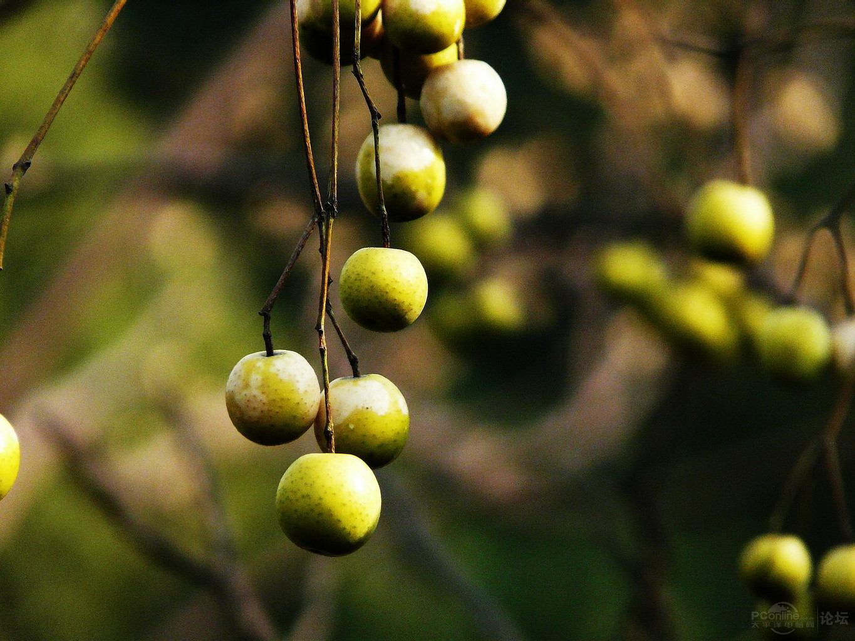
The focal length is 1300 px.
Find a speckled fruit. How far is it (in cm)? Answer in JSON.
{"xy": [328, 502], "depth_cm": 17.2}
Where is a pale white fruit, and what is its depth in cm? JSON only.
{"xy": [463, 101], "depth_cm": 18.8}
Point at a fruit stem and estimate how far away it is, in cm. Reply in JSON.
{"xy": [322, 318], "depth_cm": 17.4}
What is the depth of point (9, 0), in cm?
22.4
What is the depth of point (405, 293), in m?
0.181
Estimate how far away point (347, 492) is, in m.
0.173
